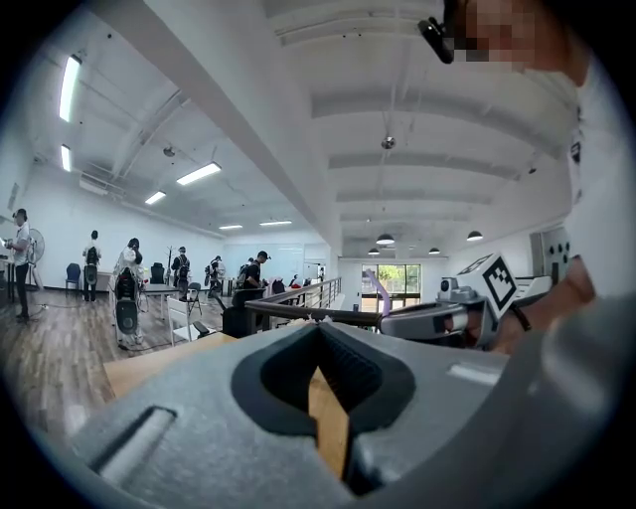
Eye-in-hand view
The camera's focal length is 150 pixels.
Looking at this photo, what's the depth of the spot at pixel x=369, y=298? Give it in m. No need to be exact. Number only.
6.0
Looking at this photo, what's the depth of the spot at pixel x=369, y=248? Give it in m. No need to be exact. Number only.
6.4
Looking at this photo, what's the depth of the spot at pixel x=429, y=162? Give it in m. No need to be exact. Number only.
2.8
Looking at this photo, what's the depth of the spot at pixel x=276, y=298? Give it in m. No need to be exact. Number only.
1.5
Looking at this photo, what's the depth of the spot at pixel x=363, y=171? Give it in m. No need to be exact. Number only.
3.6
